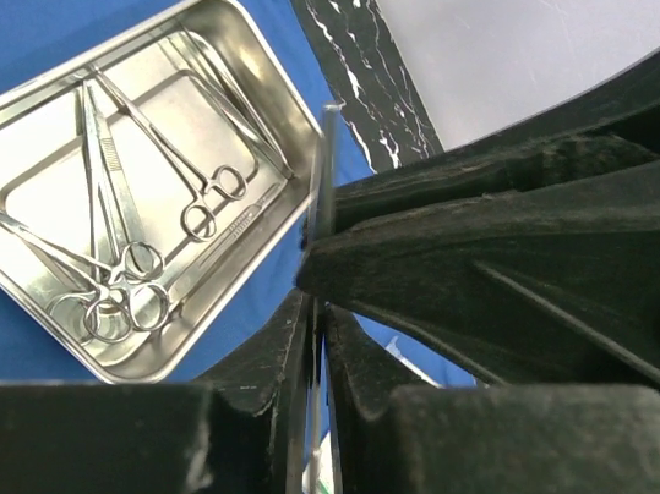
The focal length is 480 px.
Prompt: What is the depth value of point <354, 320>? Use a full sentence.
Response: From the lens, point <354, 320> is about 11.4 cm away.

Prompt: Roughly how far is point <644, 351> from point <354, 320> in the actual scene? Use a full sentence.
Response: The direct distance between point <644, 351> and point <354, 320> works out to 6.0 cm.

Prompt: camera-to-point <14, 146> minus camera-to-point <644, 351>? Use a full sentence.
Response: How much farther point <14, 146> is than point <644, 351> from the camera: 16.1 cm.

Prompt: How far away does point <273, 351> sit from the point where this was shot? Use a full sentence.
Response: Point <273, 351> has a depth from the camera of 9.4 cm.

Prompt: please estimate depth for point <606, 135>
Use a full sentence.
Response: Seen from the camera, point <606, 135> lies at a depth of 9.7 cm.

